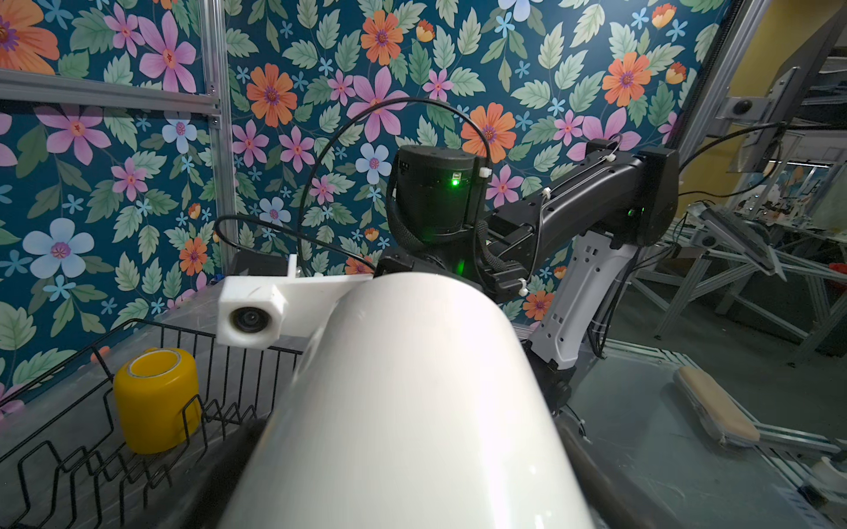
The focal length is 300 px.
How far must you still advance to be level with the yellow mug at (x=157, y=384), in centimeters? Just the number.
19.7
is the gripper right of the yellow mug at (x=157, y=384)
yes
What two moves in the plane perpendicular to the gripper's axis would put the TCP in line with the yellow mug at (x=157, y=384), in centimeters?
29.1 left, then 18.4 down
